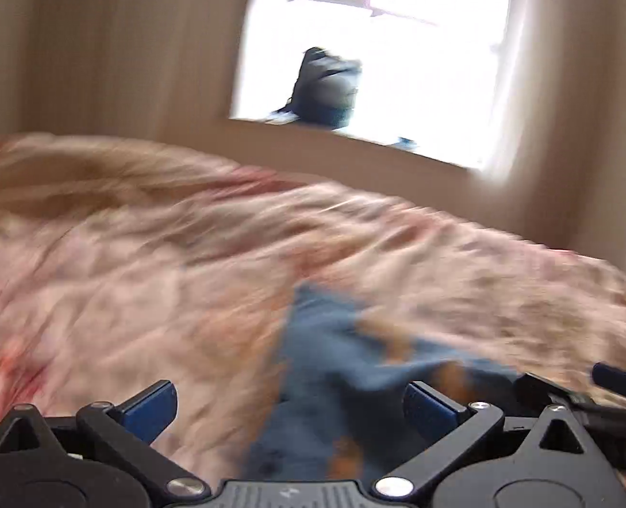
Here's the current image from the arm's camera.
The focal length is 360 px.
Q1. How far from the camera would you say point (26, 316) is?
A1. It's about 224 millimeters away.

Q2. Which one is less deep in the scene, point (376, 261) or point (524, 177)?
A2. Looks like point (376, 261).

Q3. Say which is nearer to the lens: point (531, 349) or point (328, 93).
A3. Point (531, 349).

